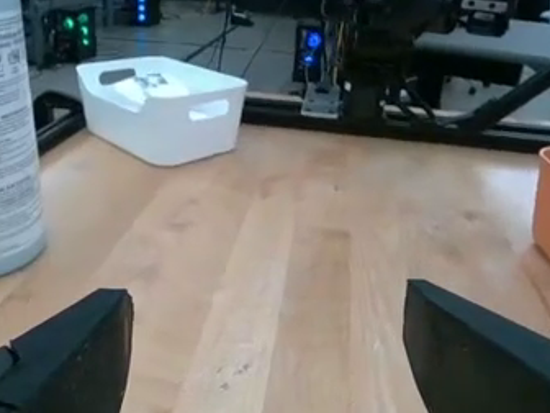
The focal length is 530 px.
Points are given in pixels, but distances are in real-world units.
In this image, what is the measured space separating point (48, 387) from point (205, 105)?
54.2cm

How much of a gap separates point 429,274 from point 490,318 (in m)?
0.349

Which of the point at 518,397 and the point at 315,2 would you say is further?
the point at 315,2

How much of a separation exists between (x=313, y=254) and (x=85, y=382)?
37.1cm

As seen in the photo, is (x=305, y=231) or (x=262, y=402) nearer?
(x=262, y=402)

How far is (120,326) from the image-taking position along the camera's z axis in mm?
92

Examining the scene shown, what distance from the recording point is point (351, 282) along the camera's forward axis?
408mm

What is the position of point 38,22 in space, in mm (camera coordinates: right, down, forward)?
(-2009, -1566, 4292)

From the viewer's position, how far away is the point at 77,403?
0.239ft

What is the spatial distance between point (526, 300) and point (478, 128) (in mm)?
366

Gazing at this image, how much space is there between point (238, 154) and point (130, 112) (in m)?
0.137

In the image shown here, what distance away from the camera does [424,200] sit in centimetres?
55.6

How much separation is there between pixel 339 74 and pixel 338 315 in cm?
45.7

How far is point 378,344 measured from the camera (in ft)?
1.133

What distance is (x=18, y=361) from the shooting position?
0.066 m

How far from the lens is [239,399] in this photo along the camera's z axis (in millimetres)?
291

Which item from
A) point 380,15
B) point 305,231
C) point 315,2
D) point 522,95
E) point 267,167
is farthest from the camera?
point 315,2

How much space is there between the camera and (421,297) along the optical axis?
0.103 meters

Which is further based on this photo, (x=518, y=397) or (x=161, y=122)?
(x=161, y=122)

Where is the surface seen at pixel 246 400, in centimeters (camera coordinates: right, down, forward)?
(-1.6, 10.6, 29.0)

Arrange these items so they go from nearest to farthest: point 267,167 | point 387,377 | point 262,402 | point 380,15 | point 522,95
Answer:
point 262,402 → point 387,377 → point 380,15 → point 267,167 → point 522,95

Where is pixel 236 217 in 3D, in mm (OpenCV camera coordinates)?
(-37, 10, 488)

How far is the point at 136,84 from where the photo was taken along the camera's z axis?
0.658 metres
